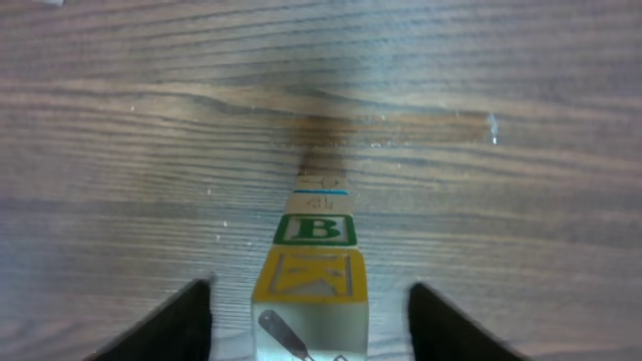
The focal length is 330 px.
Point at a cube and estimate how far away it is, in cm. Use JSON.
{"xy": [311, 290], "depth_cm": 8.3}
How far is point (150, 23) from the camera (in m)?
0.177
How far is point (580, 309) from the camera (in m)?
0.215
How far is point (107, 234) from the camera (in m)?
0.210
